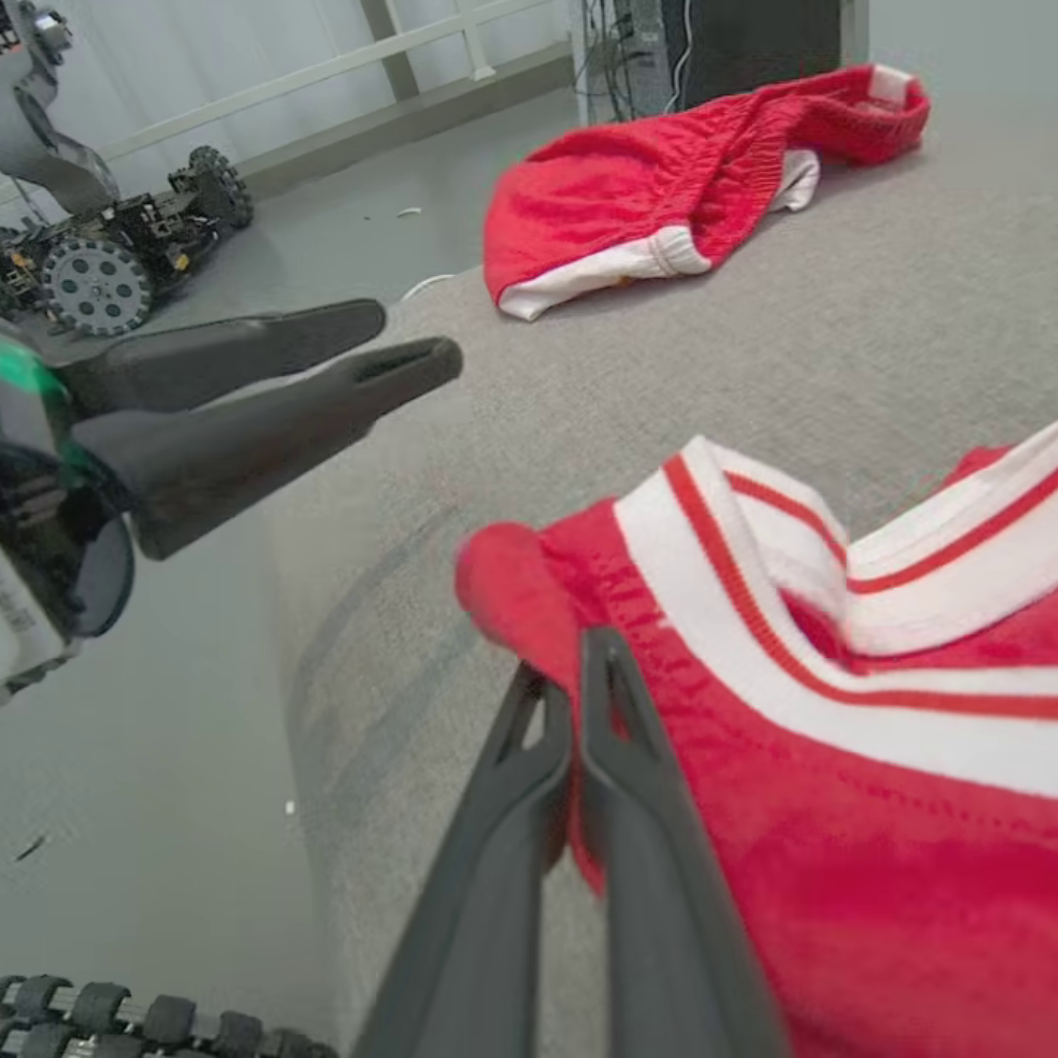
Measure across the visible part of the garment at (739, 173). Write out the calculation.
Real size ≈ 21.6 cm
Edges: (485, 243), (923, 124)
Apparent size = √((923 - 485)² + (243 - 124)²) = 454 px
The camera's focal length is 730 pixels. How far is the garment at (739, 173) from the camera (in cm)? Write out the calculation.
Distance = focal length · real size / apparent size = 730 · 21.6 / 454 = 34.7 cm
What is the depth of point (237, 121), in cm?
199.8
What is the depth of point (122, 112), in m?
1.81
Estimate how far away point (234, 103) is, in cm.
198.8
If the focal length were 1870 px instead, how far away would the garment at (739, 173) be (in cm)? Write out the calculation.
Distance = focal length · real size / apparent size = 1870 · 21.6 / 454 = 89.0 cm
